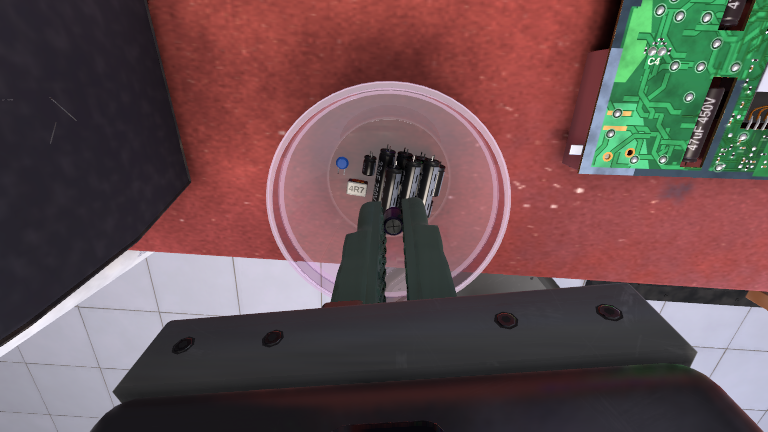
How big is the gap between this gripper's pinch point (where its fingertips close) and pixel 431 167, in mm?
49

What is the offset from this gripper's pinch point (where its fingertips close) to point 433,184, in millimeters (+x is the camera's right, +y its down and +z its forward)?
(26, -20, 36)

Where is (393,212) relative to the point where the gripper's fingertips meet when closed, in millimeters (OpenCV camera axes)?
(0, -2, -7)

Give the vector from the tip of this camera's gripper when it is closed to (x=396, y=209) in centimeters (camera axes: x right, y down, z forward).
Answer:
(0.2, -0.4, -0.2)

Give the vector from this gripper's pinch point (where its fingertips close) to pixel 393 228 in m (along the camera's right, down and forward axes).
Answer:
(0.000, 0.005, -0.009)

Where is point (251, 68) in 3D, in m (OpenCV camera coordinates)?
(-0.080, -0.089, 0.196)

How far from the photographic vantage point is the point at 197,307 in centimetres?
119.3

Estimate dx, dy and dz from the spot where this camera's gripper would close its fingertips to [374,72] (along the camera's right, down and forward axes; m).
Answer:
(-0.010, -0.087, 0.032)

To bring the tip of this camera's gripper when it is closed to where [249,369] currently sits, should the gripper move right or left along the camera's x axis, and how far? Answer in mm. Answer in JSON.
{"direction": "left", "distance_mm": 32}

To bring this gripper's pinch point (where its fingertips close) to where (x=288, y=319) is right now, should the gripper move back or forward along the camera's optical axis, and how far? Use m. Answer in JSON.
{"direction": "back", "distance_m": 0.088}

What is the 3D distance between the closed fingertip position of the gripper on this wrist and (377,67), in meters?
0.095

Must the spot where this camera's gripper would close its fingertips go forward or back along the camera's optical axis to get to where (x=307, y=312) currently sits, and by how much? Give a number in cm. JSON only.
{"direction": "back", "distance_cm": 8.7}

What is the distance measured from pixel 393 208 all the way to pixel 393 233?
0.015m

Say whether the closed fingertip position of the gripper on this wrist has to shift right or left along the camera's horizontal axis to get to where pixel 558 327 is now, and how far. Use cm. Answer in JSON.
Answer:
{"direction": "right", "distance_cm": 3.0}

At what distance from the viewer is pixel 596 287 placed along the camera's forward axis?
73mm

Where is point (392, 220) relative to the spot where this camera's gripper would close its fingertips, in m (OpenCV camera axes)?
(-0.001, 0.002, -0.011)

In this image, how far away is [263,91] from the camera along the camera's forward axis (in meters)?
0.201

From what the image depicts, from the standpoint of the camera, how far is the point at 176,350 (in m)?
0.071
